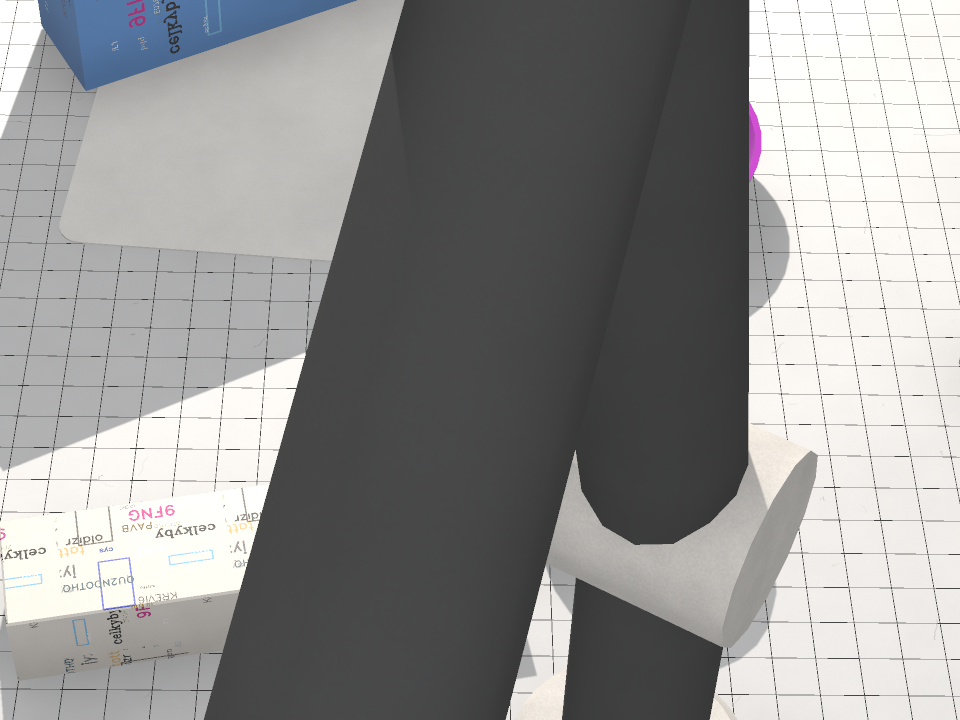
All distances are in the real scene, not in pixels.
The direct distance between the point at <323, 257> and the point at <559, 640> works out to 22.5 cm.
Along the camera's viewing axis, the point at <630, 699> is 73.2 cm out.
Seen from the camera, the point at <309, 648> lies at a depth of 36.8 cm.
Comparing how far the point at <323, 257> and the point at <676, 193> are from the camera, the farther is the point at <323, 257>.
